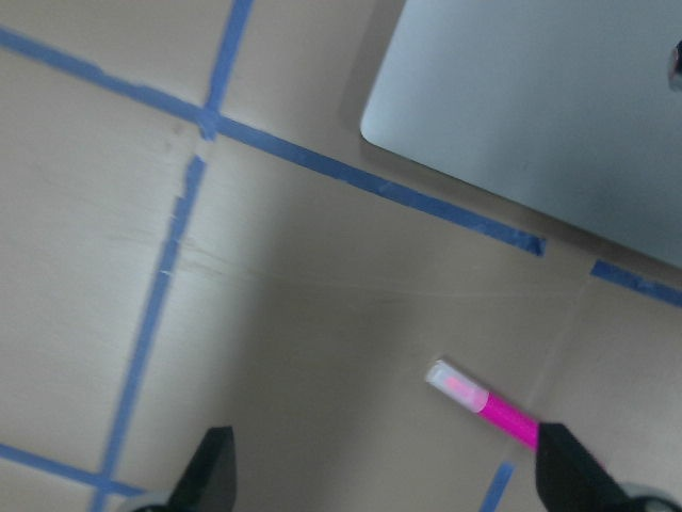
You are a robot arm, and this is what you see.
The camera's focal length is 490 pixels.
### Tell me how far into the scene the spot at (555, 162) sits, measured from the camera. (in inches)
Seen from the camera, the spot at (555, 162) lies at a depth of 10.8 in.

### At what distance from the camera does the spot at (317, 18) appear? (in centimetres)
The camera is separated from the spot at (317, 18) by 26.7 cm.

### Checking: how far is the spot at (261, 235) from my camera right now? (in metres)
The spot at (261, 235) is at a depth of 0.290 m.

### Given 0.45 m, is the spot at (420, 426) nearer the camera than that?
yep

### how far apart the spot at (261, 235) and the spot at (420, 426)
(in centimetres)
Straight-line distance, the spot at (261, 235) to the spot at (420, 426): 15.5 cm.

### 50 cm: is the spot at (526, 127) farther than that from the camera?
nope

